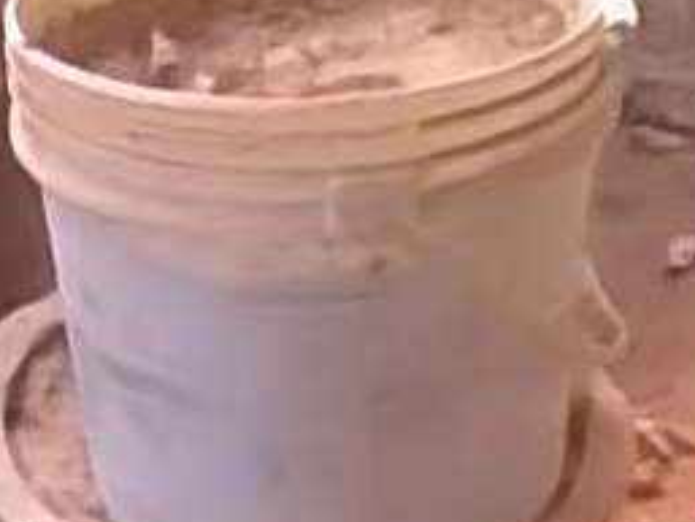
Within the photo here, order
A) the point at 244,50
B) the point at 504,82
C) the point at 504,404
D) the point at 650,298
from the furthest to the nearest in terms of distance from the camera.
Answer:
the point at 650,298 > the point at 244,50 > the point at 504,404 > the point at 504,82

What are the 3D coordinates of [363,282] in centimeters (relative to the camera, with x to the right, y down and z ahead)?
(0.6, 0.8, 76.8)

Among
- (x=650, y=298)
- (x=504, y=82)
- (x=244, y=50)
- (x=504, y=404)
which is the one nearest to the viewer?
(x=504, y=82)

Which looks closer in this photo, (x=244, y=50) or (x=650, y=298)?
(x=244, y=50)

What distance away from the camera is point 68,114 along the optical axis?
774 millimetres

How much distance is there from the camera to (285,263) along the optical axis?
0.76 metres

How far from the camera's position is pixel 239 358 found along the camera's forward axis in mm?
796

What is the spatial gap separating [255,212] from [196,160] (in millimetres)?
30

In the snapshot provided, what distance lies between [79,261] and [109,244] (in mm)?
29

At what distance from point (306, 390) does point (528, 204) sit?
113mm

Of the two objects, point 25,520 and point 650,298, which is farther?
point 650,298

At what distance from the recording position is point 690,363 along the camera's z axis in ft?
5.57

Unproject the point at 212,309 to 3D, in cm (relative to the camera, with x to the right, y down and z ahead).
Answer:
(-5.3, 1.9, 78.7)

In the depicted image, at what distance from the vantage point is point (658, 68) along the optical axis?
7.232 ft

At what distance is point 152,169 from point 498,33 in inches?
8.81

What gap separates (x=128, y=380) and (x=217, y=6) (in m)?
0.20

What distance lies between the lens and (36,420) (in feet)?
3.21

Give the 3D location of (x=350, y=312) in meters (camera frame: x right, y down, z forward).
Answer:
(0.001, 0.020, 0.775)

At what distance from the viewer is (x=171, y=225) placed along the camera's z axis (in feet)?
2.54

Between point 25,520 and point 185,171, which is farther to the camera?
point 25,520

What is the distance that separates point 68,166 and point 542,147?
185 millimetres

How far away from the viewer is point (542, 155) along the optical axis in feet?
2.55

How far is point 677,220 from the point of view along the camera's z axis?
1.94 meters
